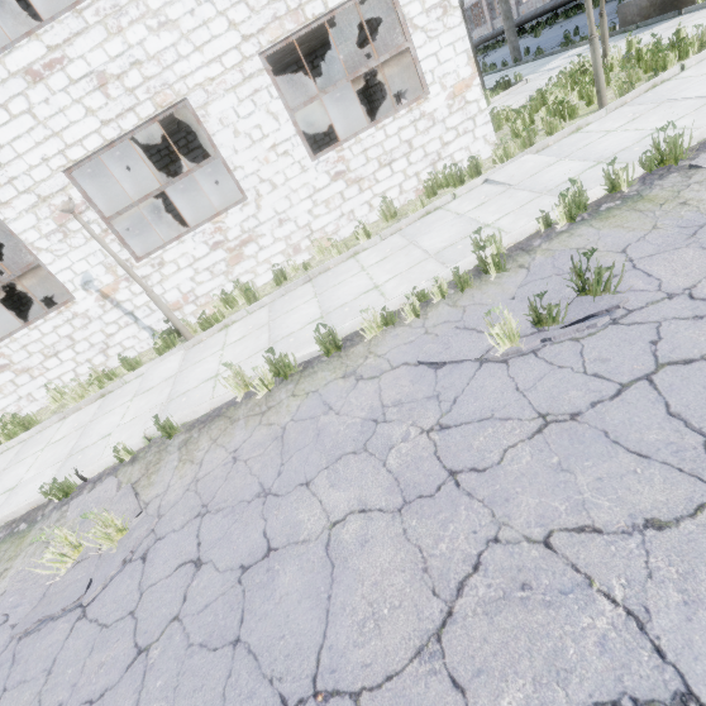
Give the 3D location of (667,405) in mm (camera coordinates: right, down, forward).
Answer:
(2115, 351, 2695)

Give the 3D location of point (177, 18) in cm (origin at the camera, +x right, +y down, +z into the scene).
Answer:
(-317, -607, 734)

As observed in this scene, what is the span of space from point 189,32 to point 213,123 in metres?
1.48

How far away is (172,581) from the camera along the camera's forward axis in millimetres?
3564

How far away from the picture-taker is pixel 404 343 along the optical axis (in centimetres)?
482

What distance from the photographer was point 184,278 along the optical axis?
9432mm

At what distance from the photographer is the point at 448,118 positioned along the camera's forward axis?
8883mm

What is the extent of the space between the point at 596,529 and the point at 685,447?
0.77 meters

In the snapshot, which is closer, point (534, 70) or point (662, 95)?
point (662, 95)

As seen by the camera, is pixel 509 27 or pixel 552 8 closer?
pixel 509 27

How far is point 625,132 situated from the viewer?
265 inches

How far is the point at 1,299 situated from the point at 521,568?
73.2 feet

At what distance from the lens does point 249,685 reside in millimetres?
2562

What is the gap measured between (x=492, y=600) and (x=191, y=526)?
2.95 meters

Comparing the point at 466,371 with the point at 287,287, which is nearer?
the point at 466,371

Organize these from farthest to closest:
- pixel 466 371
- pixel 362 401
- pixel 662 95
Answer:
pixel 662 95
pixel 362 401
pixel 466 371

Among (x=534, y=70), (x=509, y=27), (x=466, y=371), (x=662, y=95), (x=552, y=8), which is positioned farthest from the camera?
(x=552, y=8)

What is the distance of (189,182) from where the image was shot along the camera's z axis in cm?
1675

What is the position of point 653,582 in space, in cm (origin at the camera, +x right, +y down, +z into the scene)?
(151, 115, 202)

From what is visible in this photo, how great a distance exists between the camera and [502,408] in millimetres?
3342

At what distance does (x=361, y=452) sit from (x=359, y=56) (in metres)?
15.7

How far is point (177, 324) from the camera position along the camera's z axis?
341 inches

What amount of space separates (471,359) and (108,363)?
369 inches
